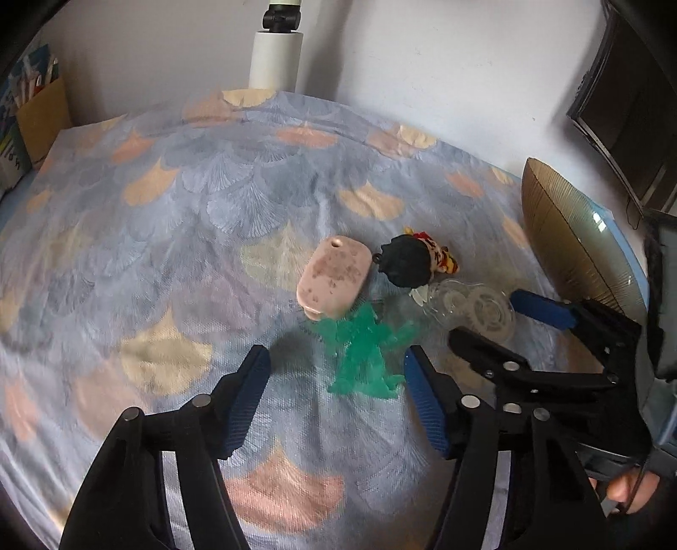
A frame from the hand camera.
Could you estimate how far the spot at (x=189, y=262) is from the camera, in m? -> 0.136 m.
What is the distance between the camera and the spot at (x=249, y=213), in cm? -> 15.9 cm.
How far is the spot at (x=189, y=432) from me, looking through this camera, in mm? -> 57 mm.
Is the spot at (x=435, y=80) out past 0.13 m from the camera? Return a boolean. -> True
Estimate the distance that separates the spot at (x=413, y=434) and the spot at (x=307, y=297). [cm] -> 9.1 cm.
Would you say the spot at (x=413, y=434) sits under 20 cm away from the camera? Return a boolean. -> True
